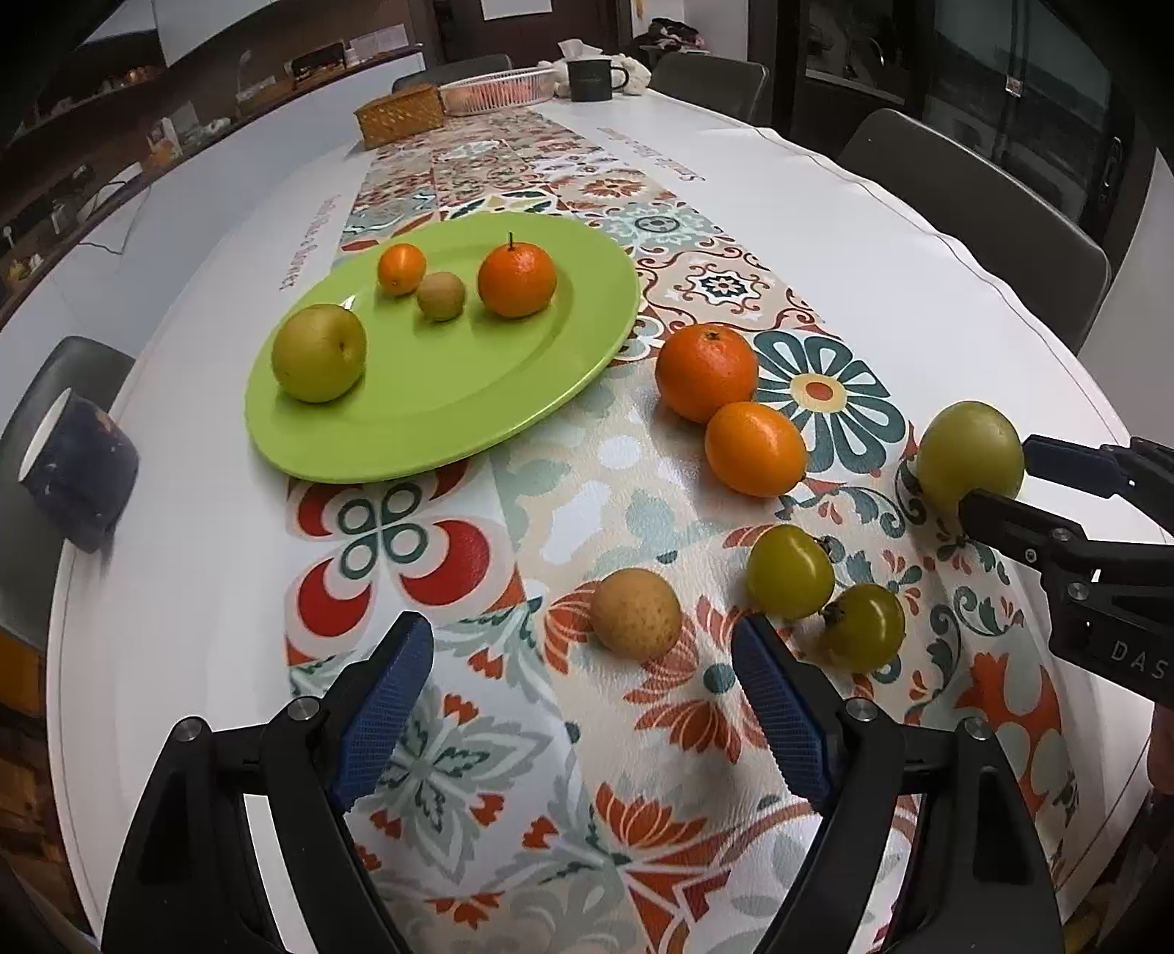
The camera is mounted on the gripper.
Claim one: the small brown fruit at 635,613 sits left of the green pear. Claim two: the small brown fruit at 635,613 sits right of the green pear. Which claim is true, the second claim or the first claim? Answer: The second claim.
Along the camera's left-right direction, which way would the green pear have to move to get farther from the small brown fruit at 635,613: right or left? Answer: Left.
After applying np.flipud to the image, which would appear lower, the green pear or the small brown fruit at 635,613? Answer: The green pear.
